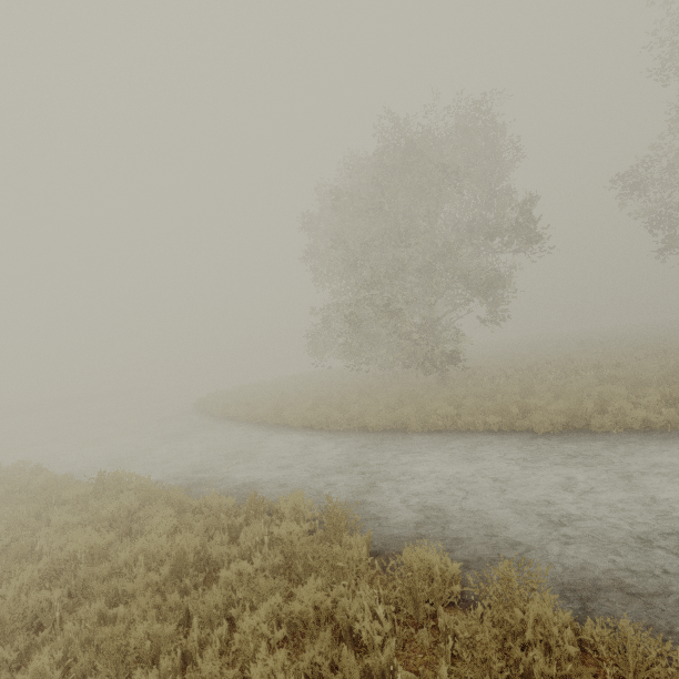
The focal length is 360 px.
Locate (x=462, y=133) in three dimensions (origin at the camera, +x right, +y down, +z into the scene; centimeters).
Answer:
(601, -1008, 1739)

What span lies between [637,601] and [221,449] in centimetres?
1229

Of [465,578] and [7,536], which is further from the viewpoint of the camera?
[7,536]

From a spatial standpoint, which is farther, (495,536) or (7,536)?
(7,536)

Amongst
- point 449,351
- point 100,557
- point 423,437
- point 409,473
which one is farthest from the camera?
point 449,351

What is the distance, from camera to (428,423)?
11903 mm

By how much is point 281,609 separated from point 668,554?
5.19m

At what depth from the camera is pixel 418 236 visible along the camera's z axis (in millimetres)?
18028

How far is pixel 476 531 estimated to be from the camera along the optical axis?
5.83 meters

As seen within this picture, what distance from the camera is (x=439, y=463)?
9058mm

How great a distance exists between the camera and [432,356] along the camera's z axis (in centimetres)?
1711

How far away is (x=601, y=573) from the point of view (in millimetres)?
4558

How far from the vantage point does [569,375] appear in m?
15.7

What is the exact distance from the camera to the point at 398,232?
661 inches

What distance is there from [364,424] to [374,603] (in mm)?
9442

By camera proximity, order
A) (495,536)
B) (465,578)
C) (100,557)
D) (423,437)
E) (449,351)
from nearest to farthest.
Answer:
(465,578)
(495,536)
(100,557)
(423,437)
(449,351)

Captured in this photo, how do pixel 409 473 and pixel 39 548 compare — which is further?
pixel 409 473

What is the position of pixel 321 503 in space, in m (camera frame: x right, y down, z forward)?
(-0.39, 3.52, 7.64)

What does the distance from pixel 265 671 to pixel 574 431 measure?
9.77 metres

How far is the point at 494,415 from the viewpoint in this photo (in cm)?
1111

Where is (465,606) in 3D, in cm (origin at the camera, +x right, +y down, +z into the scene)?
(150, 317, 425)

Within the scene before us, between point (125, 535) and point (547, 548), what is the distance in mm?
7713

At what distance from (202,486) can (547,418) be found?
989cm
